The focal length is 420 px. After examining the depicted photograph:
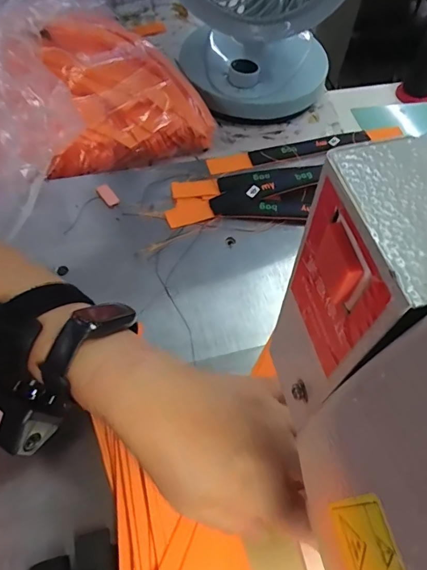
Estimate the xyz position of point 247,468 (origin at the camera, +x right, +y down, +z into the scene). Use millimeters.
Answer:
(19, 104, 230)

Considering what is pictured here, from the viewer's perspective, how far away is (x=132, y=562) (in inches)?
9.86

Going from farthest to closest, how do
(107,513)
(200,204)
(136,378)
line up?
(200,204), (107,513), (136,378)

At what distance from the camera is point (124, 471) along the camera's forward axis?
273 mm

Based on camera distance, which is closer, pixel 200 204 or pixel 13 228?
pixel 13 228

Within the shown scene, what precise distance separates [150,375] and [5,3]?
329 mm

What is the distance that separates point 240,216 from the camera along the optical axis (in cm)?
39.3

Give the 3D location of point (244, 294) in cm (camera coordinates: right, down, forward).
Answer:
(2.7, 0.8, 36.0)

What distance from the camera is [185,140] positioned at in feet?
1.58

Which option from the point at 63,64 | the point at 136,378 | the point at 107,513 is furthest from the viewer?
the point at 63,64

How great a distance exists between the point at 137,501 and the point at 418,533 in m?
0.22

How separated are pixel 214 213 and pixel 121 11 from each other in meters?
0.48

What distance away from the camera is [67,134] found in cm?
41.8

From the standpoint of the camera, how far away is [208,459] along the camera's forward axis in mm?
226

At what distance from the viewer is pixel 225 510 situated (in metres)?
0.23

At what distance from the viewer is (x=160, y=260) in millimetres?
371

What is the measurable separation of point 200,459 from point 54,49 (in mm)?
407

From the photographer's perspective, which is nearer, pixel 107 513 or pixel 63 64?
pixel 107 513

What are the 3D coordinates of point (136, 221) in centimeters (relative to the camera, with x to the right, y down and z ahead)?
(-7.1, -5.8, 39.4)

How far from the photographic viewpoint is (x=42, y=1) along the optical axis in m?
0.40

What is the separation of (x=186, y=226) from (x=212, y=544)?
257mm

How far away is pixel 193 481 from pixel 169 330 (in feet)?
0.45

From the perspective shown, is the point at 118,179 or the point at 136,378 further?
the point at 118,179
